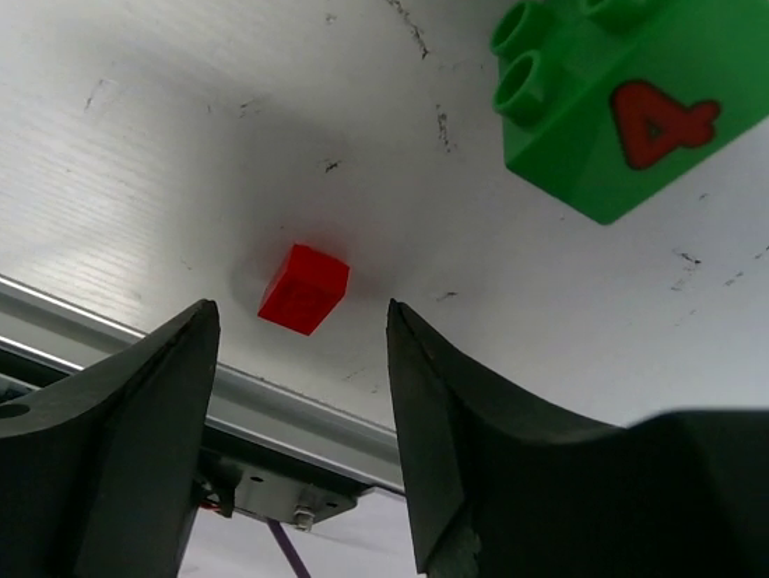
Q: For alignment with the green brick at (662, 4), what lateral step should the arm take?
A: Right 0.043 metres.
